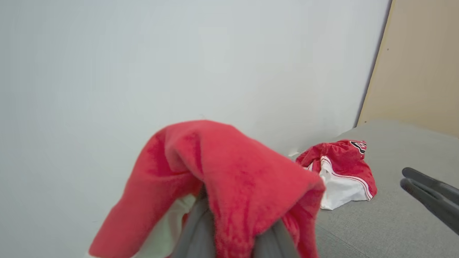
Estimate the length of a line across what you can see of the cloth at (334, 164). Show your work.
Real size ≈ 14.6 cm
Opposite edges: (328, 142), (344, 203)
Size in the image = sqrt((344 - 328)^2 + (203 - 142)^2) = 63 px
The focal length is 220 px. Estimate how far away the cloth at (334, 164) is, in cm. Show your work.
Distance from the camera = focal length * real size / size in the image = 220 * 14.6 / 63 = 51.0 cm
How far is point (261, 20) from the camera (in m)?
0.703
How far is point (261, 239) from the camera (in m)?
0.069
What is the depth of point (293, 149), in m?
1.134
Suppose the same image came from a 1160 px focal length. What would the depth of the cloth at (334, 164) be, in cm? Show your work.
Distance from the camera = focal length * real size / size in the image = 1160 * 14.6 / 63 = 268.8 cm
